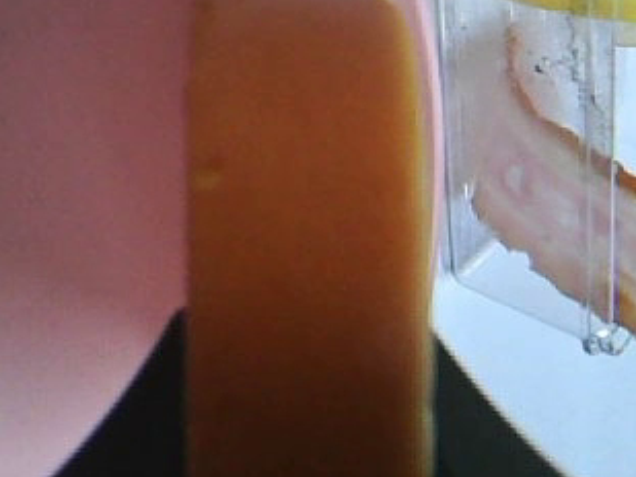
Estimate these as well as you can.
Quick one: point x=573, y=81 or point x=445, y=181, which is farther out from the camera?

point x=445, y=181

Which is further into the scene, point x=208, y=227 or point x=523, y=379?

point x=523, y=379

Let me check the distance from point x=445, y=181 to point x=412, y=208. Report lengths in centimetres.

~21.9 centimetres

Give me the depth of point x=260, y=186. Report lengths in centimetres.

~7.6 centimetres

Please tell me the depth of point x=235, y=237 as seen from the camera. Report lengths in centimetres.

~7.5 centimetres

